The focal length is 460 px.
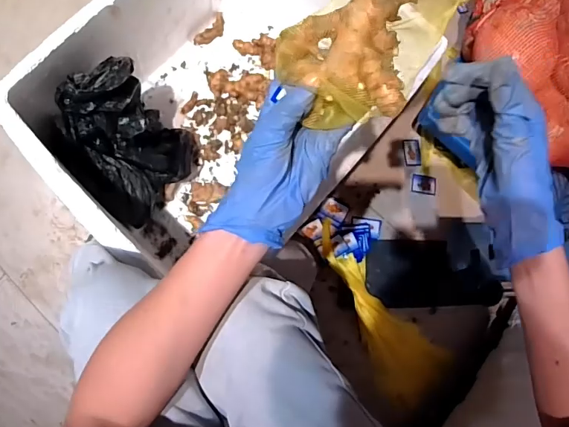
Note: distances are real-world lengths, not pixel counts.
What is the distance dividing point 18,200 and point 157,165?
31.4cm

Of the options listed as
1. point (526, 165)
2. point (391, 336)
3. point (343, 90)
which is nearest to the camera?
point (526, 165)

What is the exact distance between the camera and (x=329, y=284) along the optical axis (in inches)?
34.37

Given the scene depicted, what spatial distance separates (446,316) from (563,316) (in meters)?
0.606

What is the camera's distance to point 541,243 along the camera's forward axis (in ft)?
0.874

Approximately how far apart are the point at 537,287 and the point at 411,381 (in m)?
0.608

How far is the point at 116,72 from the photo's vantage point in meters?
0.608

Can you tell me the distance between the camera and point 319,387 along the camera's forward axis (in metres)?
0.407

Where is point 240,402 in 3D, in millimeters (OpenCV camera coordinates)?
(-40, 174, 391)

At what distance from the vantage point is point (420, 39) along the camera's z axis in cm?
29.5

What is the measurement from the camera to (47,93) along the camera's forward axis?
61.1 centimetres

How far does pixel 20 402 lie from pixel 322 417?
645 millimetres

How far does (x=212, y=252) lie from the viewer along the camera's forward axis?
343 mm

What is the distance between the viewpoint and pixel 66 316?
1.235ft

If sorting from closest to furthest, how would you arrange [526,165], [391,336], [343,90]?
[526,165], [343,90], [391,336]

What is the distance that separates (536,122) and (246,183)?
0.692ft

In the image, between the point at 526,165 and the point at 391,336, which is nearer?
the point at 526,165

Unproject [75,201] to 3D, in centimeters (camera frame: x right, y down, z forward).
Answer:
(-26.3, -0.9, 53.5)

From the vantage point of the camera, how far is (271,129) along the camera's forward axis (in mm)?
325

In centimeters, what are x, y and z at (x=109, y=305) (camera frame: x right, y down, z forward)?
(-14.8, 8.2, 36.7)

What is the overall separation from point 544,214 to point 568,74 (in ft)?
1.641
